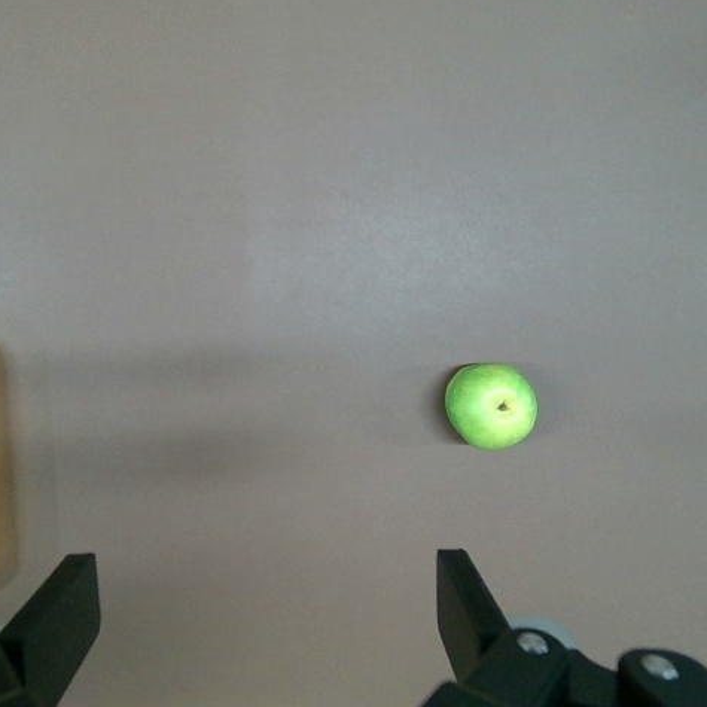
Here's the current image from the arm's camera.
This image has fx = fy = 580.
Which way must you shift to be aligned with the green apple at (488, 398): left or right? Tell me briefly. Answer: Going by the photo, right.
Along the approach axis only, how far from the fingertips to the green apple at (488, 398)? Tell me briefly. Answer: Close to 33.3 cm.
